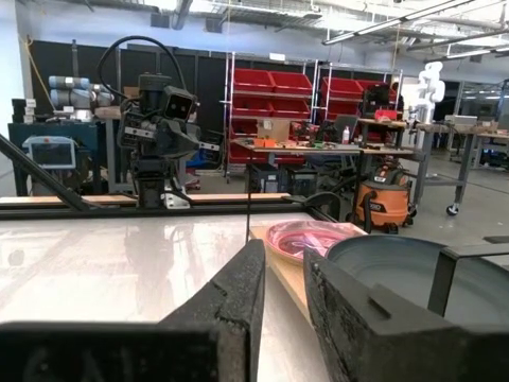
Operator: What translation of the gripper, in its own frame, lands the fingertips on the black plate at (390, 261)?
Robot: Right by 145 millimeters, down by 143 millimeters and forward by 223 millimeters
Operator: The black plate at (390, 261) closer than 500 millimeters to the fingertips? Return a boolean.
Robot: True
